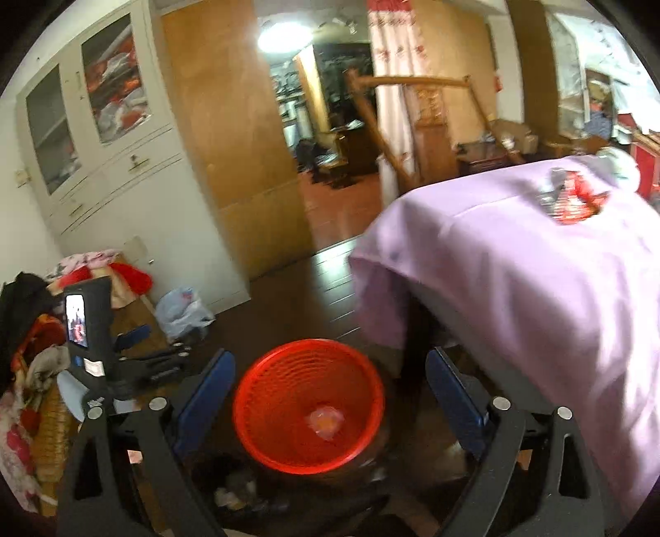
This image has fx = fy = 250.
[request] How far away does the spot at [452, 404] sit from the point where this was shot?
[reply] approximately 0.081 metres
[request] Please report the distance between the lens and the spot at [403, 291].
[reply] approximately 0.414 metres
[request] Determine whether the spot at [412, 146] or the plastic bag at [182, 310] is closer to the camera. Write "n/a" for anything that's not in the picture.
[reply] the spot at [412, 146]
